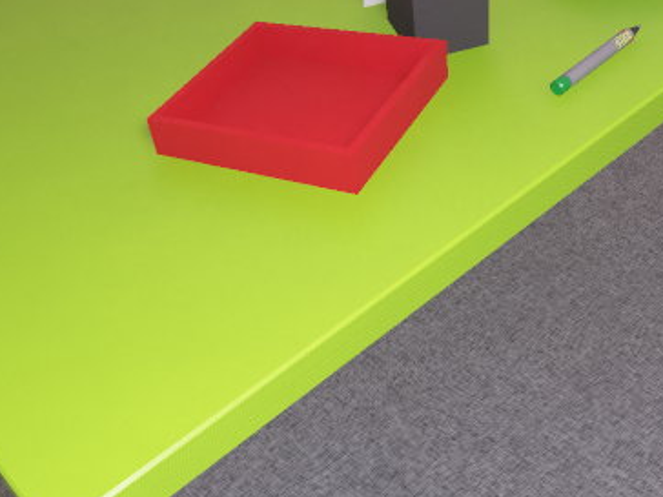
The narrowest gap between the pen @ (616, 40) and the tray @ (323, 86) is 7 cm.
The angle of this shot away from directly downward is 51 deg.
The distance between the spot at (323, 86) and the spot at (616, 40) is 20 cm.
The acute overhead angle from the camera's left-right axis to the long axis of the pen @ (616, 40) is 46 deg.
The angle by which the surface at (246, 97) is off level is 0 deg.
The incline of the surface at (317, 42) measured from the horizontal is 90 deg.
